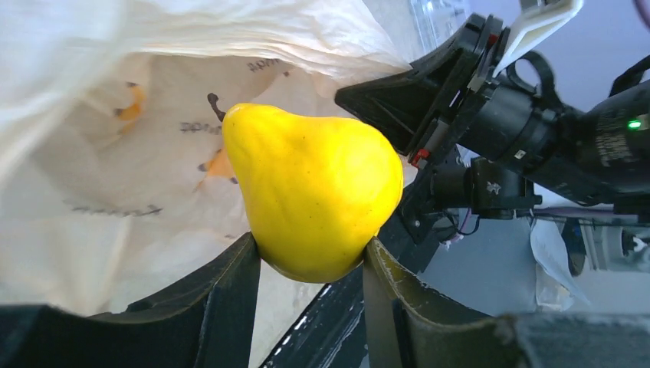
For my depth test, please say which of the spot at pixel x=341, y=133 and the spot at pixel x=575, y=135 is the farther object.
the spot at pixel x=575, y=135
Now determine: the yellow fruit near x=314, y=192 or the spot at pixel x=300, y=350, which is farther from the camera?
the spot at pixel x=300, y=350
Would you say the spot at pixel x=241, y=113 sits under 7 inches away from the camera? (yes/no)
yes
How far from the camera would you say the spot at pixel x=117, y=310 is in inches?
9.8 inches
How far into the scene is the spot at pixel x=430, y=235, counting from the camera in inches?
20.6 inches
